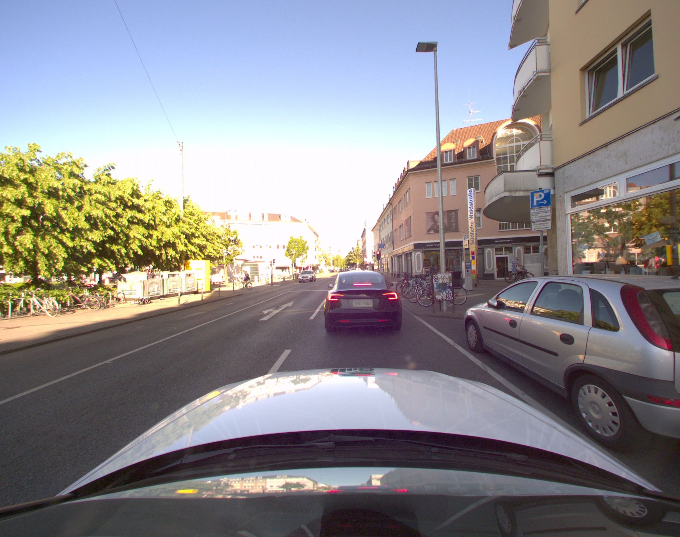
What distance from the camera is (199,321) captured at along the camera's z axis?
894cm

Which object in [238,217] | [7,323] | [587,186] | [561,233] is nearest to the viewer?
[587,186]

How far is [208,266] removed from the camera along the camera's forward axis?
20.6m

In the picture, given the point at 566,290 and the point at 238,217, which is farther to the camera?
the point at 238,217

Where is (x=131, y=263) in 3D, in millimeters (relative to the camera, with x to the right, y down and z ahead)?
(-11563, -293, 15245)

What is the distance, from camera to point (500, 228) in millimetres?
24151

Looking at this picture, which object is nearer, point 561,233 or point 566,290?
point 566,290

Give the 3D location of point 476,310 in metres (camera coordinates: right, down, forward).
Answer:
(2.35, 0.72, 4.53)

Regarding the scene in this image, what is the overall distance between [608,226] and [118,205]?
2071 centimetres

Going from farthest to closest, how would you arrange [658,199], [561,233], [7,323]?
[658,199] > [7,323] > [561,233]

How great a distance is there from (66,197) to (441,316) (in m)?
15.6

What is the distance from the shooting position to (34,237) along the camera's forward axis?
1020 centimetres

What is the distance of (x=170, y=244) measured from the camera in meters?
17.7

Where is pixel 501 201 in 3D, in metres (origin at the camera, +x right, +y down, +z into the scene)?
(5.80, -2.37, 9.41)

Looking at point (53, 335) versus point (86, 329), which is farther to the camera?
point (86, 329)

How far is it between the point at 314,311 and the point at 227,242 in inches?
1068

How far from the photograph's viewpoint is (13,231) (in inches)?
393

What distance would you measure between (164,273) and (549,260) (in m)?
19.8

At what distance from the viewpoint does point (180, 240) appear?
17.9m

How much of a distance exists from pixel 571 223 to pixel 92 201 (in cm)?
1940

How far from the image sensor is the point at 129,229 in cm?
1460

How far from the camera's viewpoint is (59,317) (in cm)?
1050

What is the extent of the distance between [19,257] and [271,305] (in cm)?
948
